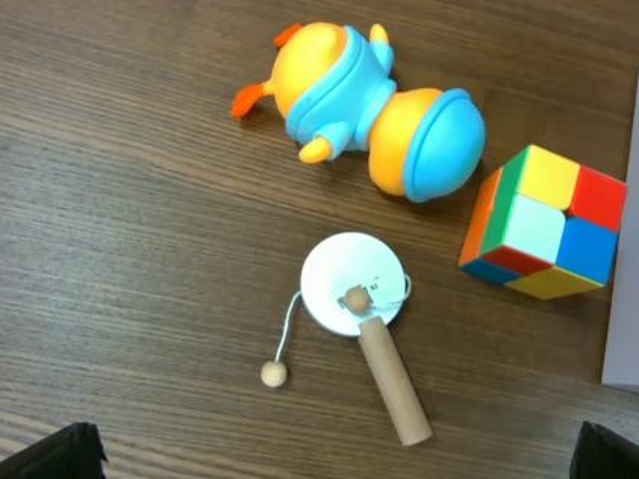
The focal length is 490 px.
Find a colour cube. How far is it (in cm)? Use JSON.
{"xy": [542, 235], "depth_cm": 20.9}
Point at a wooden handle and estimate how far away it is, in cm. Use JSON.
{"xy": [385, 361], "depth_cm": 22.3}
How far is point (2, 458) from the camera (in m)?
0.209
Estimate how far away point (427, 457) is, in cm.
23.4
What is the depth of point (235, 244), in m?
0.240
